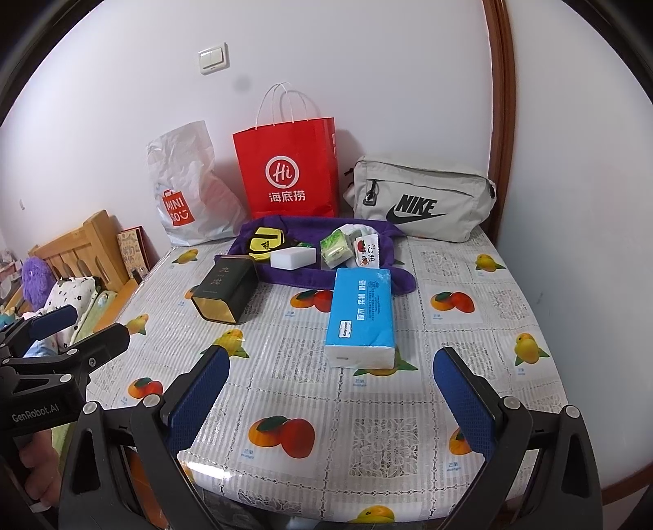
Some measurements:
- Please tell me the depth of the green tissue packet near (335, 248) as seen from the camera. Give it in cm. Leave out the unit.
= 49.0
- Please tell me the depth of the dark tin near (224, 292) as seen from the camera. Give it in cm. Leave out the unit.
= 38.2
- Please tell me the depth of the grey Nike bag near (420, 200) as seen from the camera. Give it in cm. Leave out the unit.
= 52.8
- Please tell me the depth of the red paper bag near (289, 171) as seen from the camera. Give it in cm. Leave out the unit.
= 55.2
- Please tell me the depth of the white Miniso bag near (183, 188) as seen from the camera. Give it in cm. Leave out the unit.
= 49.9
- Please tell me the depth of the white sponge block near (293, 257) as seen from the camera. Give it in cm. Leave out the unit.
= 43.4
